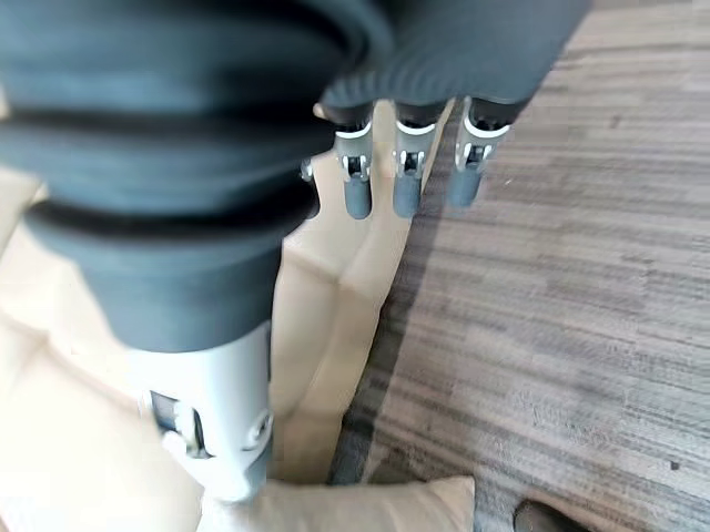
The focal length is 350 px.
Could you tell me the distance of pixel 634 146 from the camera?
583 mm

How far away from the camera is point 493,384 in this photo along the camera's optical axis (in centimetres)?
56.6

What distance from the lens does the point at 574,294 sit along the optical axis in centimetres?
55.8

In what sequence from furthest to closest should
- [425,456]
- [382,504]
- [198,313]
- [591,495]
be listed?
[425,456] → [591,495] → [382,504] → [198,313]

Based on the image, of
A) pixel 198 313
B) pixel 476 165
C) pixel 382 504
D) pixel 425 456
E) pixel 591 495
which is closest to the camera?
pixel 198 313

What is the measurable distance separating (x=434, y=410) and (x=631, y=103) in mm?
628

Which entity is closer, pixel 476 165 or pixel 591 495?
pixel 476 165

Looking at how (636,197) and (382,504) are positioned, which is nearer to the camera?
(382,504)

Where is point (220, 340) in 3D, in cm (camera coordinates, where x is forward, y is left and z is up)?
(7.2, 2.5, -1.2)

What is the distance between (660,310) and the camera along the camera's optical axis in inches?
19.93

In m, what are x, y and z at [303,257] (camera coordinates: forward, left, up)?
(0.391, 0.042, 0.028)

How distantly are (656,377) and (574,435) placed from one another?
5.37 inches

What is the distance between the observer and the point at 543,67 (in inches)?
2.85

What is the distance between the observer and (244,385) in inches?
3.13

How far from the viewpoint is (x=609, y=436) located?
1.603 ft

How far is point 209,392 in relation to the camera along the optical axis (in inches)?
2.99

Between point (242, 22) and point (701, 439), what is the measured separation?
2.197 feet

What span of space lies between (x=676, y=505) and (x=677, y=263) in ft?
1.08

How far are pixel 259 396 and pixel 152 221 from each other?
0.05 metres

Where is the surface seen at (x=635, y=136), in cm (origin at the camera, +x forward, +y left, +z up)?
(58.6, -49.2, 24.4)

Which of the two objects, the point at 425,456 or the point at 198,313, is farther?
the point at 425,456

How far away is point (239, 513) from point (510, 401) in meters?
0.44

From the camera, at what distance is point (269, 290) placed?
75mm
